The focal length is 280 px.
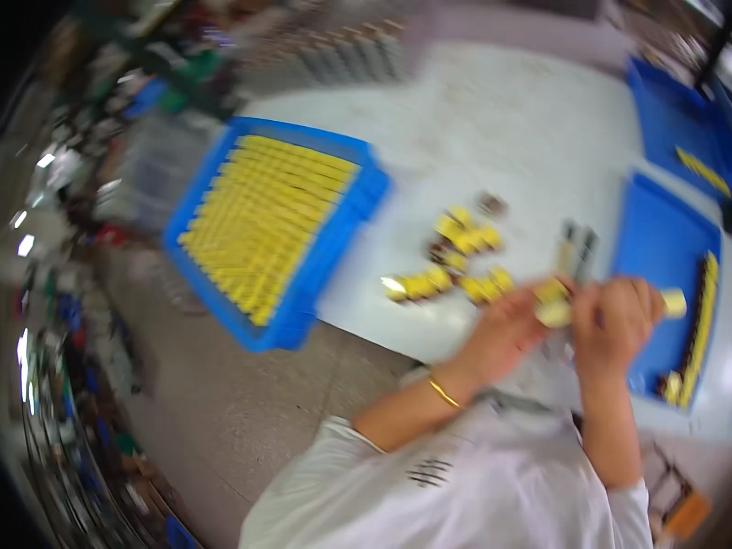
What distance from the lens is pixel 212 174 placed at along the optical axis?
1.812 feet

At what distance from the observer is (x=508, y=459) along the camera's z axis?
195mm

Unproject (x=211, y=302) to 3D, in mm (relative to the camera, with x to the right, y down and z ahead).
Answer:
(-274, 46, 441)

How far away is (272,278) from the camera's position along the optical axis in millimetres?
432

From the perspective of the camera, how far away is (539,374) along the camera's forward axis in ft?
0.98

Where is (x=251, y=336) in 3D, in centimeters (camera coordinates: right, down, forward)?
(-17.4, 8.9, 39.1)

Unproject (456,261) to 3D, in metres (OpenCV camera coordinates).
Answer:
(0.113, -0.017, 0.340)

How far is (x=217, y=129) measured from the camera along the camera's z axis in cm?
55.2

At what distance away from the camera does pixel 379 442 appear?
0.977ft

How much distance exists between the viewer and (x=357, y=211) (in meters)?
0.40

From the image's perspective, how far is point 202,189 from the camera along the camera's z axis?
0.56 metres

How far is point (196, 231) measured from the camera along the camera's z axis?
543 millimetres

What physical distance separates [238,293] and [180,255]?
0.767 ft
